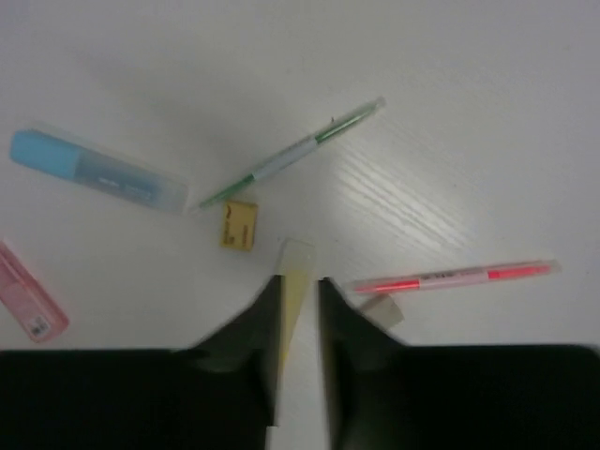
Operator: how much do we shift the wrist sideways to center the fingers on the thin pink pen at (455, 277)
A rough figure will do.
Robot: 0.11 m to the right
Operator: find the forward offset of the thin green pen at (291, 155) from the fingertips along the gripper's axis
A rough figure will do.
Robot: 0.12 m
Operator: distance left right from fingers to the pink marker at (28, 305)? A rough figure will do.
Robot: 0.20 m to the left
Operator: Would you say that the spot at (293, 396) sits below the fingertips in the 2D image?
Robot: yep
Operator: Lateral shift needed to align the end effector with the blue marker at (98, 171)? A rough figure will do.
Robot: 0.14 m to the left
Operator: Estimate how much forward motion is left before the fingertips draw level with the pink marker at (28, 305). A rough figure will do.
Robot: 0.05 m
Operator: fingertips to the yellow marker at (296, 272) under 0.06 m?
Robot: nope
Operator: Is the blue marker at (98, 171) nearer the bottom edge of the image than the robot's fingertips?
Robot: nope
